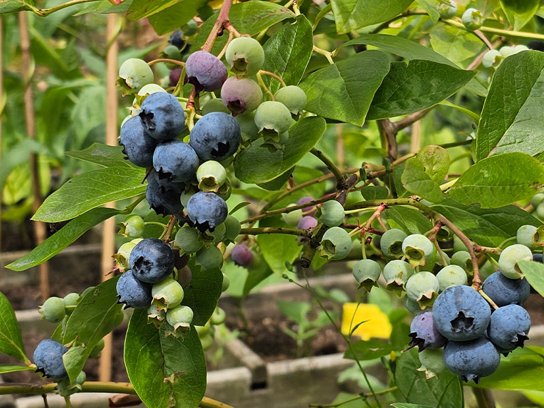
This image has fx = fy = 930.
The distance from the camera to the cluster of blueberries at [455, 301] comes out to 24cm.
Measured from the camera, pixel [185, 12] is 35cm away.
How much farther pixel [7, 346] is than the unripe green berry at [245, 56] from the camera: 9cm.
The distance from the camera to the ripe blue blueberry at [461, 313] comes out to 24cm.
The 3D distance between the unripe green berry at [245, 56] and the cluster of blueberries at [455, 301] comes to 9cm.
Looking through the camera, the green leaf at [62, 238] is about 29cm away.
